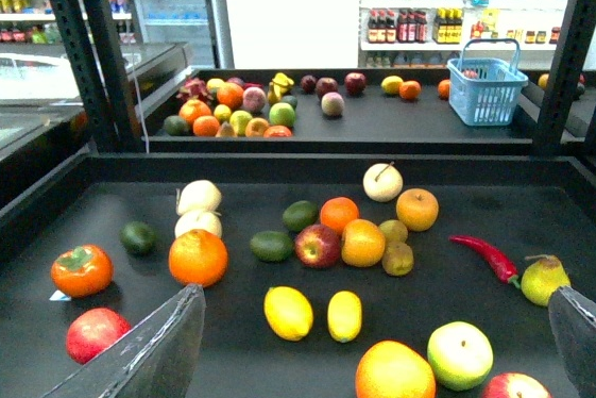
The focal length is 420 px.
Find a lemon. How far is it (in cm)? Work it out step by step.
Pixel: (288, 310)
Opposite edges: (288, 286), (288, 340)
Size in the image = 340 − 286 = 54 px
Actual size ≈ 7.7 cm
Depth = focal length × actual size ÷ size in the image = 420 × 7.7 ÷ 54 = 59.9 cm
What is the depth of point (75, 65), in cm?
89.9
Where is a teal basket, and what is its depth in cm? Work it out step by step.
Pixel: (483, 100)
Opposite edges: (451, 83), (527, 80)
Size in the image = √((527 − 451)² + (83 − 80)²) = 76 px
Actual size ≈ 25.0 cm
Depth = focal length × actual size ÷ size in the image = 420 × 25.0 ÷ 76 = 138.2 cm
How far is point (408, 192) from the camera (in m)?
0.872
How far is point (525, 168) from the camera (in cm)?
103.0
